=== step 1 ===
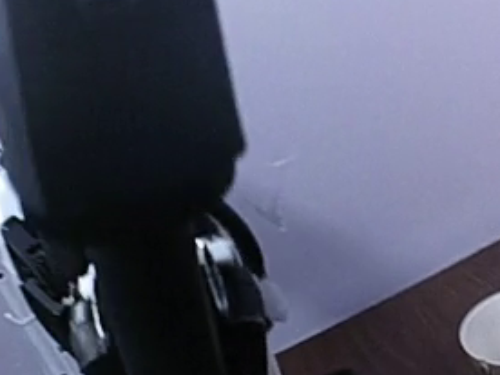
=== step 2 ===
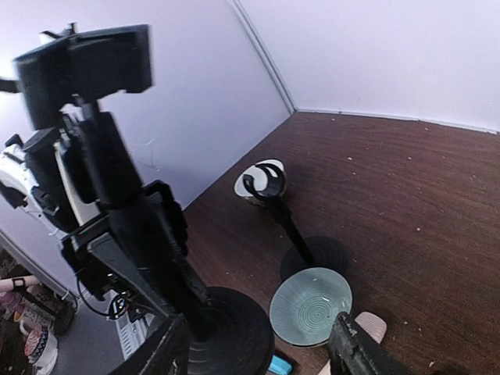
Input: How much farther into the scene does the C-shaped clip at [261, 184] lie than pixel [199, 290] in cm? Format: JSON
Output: {"answer_cm": 15.4}
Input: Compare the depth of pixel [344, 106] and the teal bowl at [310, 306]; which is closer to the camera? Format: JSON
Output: {"answer": "teal bowl at [310, 306]"}
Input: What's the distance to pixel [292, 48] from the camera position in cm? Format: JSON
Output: {"answer_cm": 73.9}
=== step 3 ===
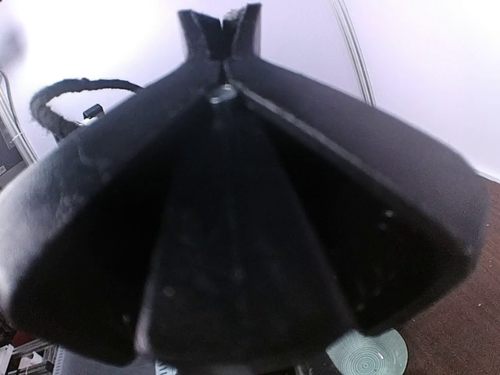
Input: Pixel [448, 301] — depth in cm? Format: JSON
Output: {"answer_cm": 30.8}
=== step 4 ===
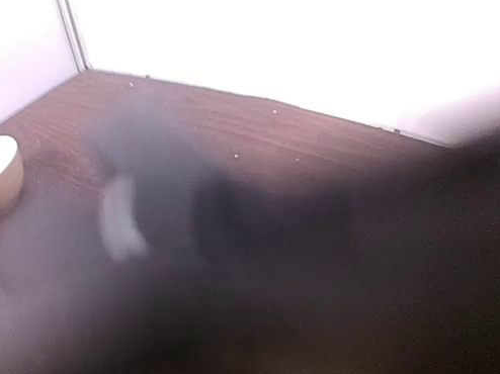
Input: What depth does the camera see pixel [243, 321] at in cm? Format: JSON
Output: {"answer_cm": 25.4}
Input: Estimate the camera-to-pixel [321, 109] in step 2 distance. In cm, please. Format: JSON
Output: {"answer_cm": 84.6}
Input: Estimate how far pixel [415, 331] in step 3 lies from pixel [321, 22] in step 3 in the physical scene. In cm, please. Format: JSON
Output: {"answer_cm": 81.3}
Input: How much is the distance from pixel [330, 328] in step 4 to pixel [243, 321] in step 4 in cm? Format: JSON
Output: {"answer_cm": 6.8}
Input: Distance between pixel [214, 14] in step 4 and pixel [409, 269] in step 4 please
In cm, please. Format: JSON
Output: {"answer_cm": 44.5}
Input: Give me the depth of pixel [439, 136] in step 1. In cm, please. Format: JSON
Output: {"answer_cm": 80.6}
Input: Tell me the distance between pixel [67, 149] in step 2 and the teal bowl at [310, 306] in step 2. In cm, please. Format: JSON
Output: {"answer_cm": 34.2}
